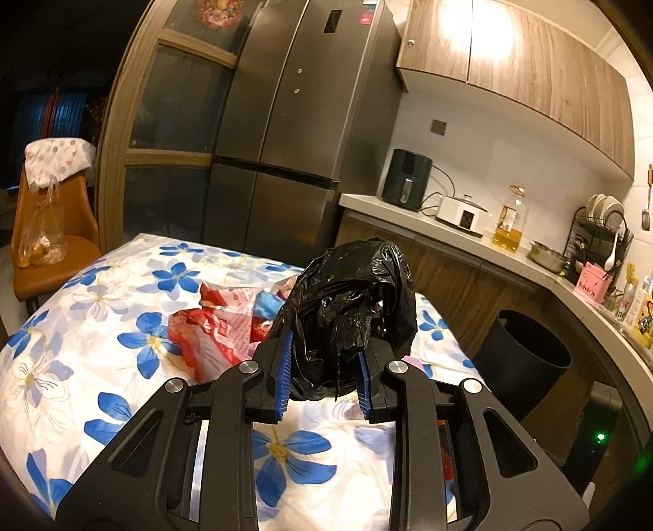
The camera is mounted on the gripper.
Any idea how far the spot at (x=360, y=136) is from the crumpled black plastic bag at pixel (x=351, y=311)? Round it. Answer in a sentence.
A string stretched from the spot at (x=360, y=136) to the crumpled black plastic bag at pixel (x=351, y=311) would measure 1.02m.

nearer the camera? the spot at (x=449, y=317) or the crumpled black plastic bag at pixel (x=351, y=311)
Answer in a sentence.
Between the spot at (x=449, y=317) and the crumpled black plastic bag at pixel (x=351, y=311), the one closer to the camera is the crumpled black plastic bag at pixel (x=351, y=311).

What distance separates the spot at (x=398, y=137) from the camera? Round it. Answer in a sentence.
Seen from the camera, the spot at (x=398, y=137) lies at a depth of 1.34m.

